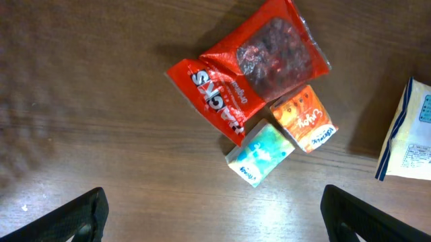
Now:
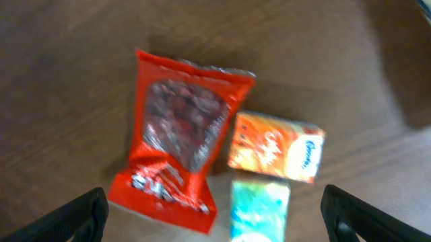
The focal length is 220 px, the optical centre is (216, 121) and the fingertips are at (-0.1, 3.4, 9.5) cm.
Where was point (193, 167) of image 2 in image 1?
[268, 97]
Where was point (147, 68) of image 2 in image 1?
[282, 4]
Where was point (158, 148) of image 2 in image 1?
[239, 65]
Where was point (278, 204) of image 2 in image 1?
[282, 154]
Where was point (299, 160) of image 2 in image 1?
[317, 136]
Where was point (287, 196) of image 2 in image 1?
[289, 153]
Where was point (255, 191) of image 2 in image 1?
[277, 139]
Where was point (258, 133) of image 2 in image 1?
[312, 105]
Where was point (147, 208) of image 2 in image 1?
[196, 102]
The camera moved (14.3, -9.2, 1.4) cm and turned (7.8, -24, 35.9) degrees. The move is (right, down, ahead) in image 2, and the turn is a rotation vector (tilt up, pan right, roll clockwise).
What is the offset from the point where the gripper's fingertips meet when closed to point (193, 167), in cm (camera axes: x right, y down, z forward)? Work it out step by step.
In image 1: (268, 97)
Lens distortion: small
Without the rotation = (268, 97) rotated by (-7.8, 24, -35.9) degrees = (353, 62)
Disparity in x = 353 - 193 = 160 px
Pixels from centre = 353 - 216 = 137 px
Depth = (focal length * move right - pixels from centre * move ahead) / disparity = (220 * 14.3 - 137 * 1.4) / 160 = (3146 - 191.8) / 160 = 2954.2 / 160 = 18.5 cm
Right of the camera = (x - centre x) * depth / focal length = (193 - 216) * 18.5 / 220 = -1.9 cm
Down from the camera = (y - centre y) * depth / focal length = (167 - 121) * 18.5 / 220 = 3.9 cm
Offset = (right, down, depth) - fingertips = (-1.9, 3.9, 18.5) - (-0.1, 3.4, 9.5) = (-1.8, 0.5, 9.0) cm
Between the fingers? no
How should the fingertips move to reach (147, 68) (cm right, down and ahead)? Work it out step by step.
In image 1: (282, 4)
Lens distortion: small
Without the rotation = (282, 4) rotated by (-7.8, 24, -35.9) degrees = (298, -22)
Disparity in x = 298 - 147 = 151 px
Pixels from centre = 298 - 216 = 82 px
Depth = (focal length * move right - pixels from centre * move ahead) / disparity = (220 * 14.3 - 82 * 1.4) / 151 = (3146 - 114.8) / 151 = 3031.2 / 151 = 20.1 cm
Right of the camera = (x - centre x) * depth / focal length = (147 - 216) * 20.1 / 220 = -6.3 cm
Down from the camera = (y - centre y) * depth / focal length = (68 - 121) * 20.1 / 220 = -4.8 cm
Offset = (right, down, depth) - fingertips = (-6.3, -4.8, 20.1) - (-0.1, 3.4, 9.5) = (-6.2, -8.2, 10.6) cm
Between the fingers? no
